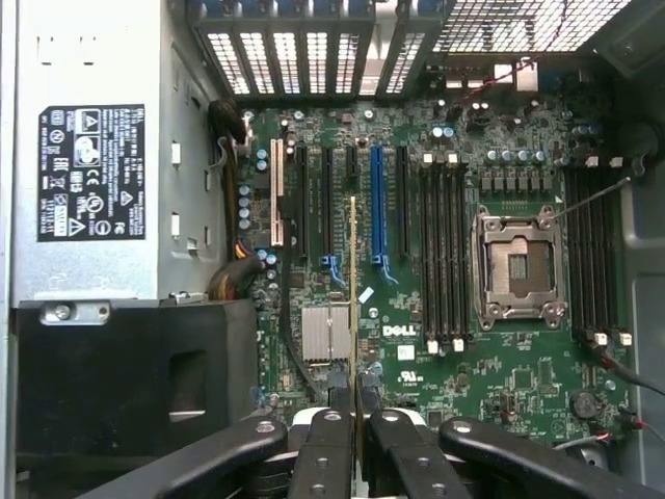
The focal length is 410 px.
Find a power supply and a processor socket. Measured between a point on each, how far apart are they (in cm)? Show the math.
Power supply: pixel (88, 172), depth ≈ 19.0 cm
Processor socket: pixel (519, 265), depth ≈ 33.7 cm
Difference across the image ≈ 27.3 cm
Depth difference = 33.7 - 19.0 = 14.7 cm
Straight-line distance = √(difference across the image² + depth difference²) = √(27.3² + 14.7²) = 31.0 cm
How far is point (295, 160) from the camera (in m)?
0.34
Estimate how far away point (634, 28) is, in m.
0.27
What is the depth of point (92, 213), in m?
0.19
